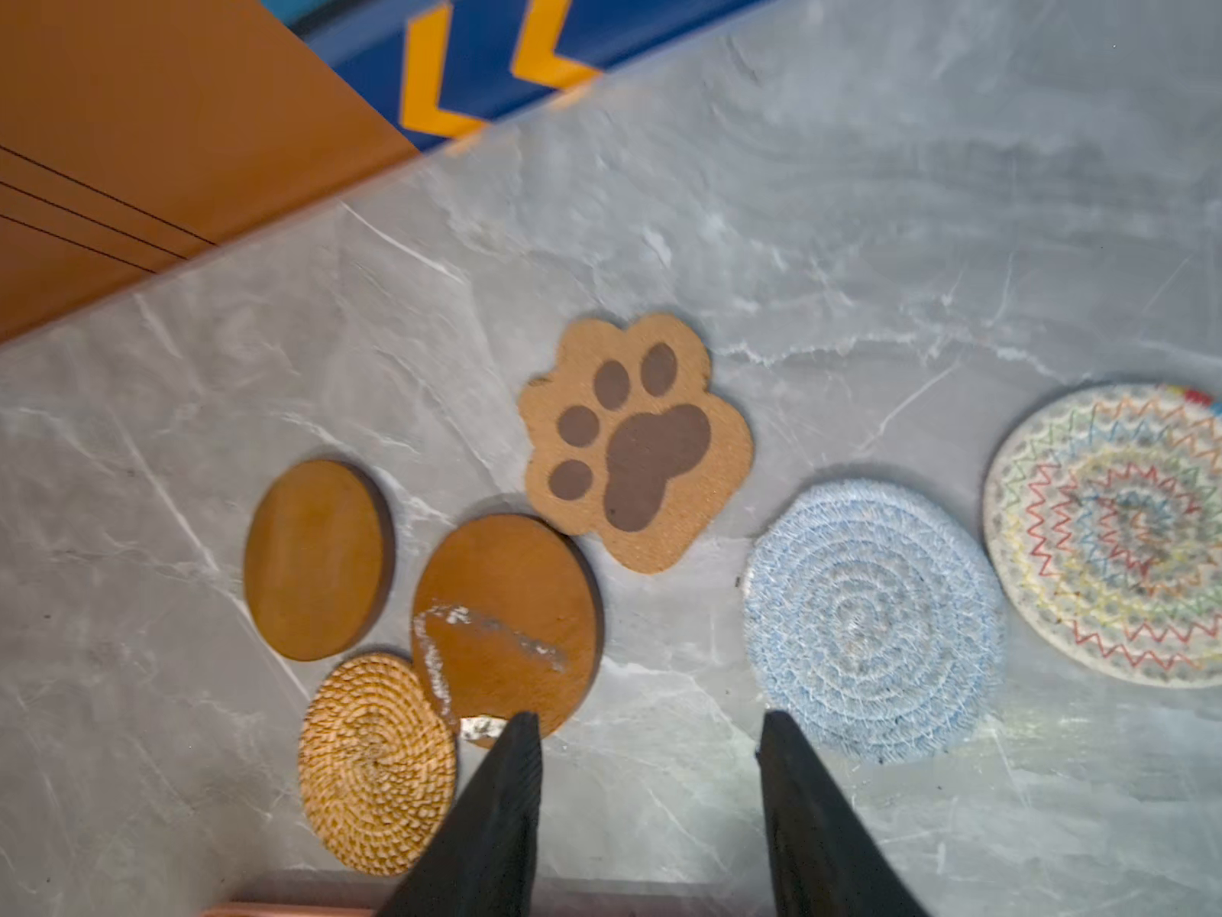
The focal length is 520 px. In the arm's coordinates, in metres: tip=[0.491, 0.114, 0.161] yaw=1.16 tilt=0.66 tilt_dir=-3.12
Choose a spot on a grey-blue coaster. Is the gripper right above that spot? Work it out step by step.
Grey-blue coaster: pixel (872, 594)
Going straight down, the gripper lands at: (754, 605)
Offset right in the picture ≈ 0.050 m
Offset up in the picture ≈ 0.006 m
Picture right, in the arm's axes = (cos(yaw), sin(yaw)) = (cos(1.16), sin(1.16)) = (0.399, 0.917)
Picture up, in the arm's axes = (-sin(yaw), cos(yaw)) = (-0.917, 0.399)
Move = offset right × picture right + offset up × picture up = 0.050 × (0.399, 0.917) + 0.006 × (-0.917, 0.399) = (0.014, 0.048) m
New position = tip + move = (0.491, 0.114) + (0.014, 0.048) = (0.505, 0.162) m
Distance to move = √(0.014² + 0.048²) = 0.050 m
Lined up (within 0.02 m)? 0.050 ≥ 0.02, so no
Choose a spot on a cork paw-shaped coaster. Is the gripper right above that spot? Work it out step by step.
Cork paw-shaped coaster: pixel (643, 447)
Going straight down, the gripper lands at: (754, 605)
Offset right in the picture ≈ -0.053 m
Offset up in the picture ≈ 0.070 m
Picture right, in the arm's axes = (cos(yaw), sin(yaw)) = (cos(1.16), sin(1.16)) = (0.399, 0.917)
Picture up, in the arm's axes = (-sin(yaw), cos(yaw)) = (-0.917, 0.399)
Move = offset right × picture right + offset up × picture up = -0.053 × (0.399, 0.917) + 0.070 × (-0.917, 0.399) = (-0.085, -0.021) m
New position = tip + move = (0.491, 0.114) + (-0.085, -0.021) = (0.406, 0.093) m
Distance to move = √((-0.085)² + (-0.021)²) = 0.088 m
Lined up (within 0.02 m)? 0.088 ≥ 0.02, so no
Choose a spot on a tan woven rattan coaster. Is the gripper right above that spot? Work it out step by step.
Tan woven rattan coaster: pixel (379, 753)
Going straight down, the gripper lands at: (754, 605)
Offset right in the picture ≈ -0.207 m
Offset up in the picture ≈ -0.083 m
Picture right, in the arm's axes = (cos(yaw), sin(yaw)) = (cos(1.16), sin(1.16)) = (0.399, 0.917)
Picture up, in the arm's axes = (-sin(yaw), cos(yaw)) = (-0.917, 0.399)
Move = offset right × picture right + offset up × picture up = -0.207 × (0.399, 0.917) + (-0.083) × (-0.917, 0.399) = (-0.006, -0.223) m
New position = tip + move = (0.491, 0.114) + (-0.006, -0.223) = (0.485, -0.109) m
Distance to move = √((-0.006)² + (-0.223)²) = 0.223 m
Lined up (within 0.02 m)? 0.223 ≥ 0.02, so no
